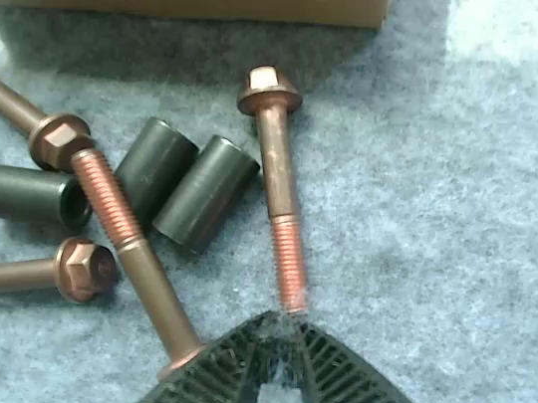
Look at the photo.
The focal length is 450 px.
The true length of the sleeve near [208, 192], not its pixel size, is 3 centimetres.
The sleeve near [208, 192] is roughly 2 centimetres across.
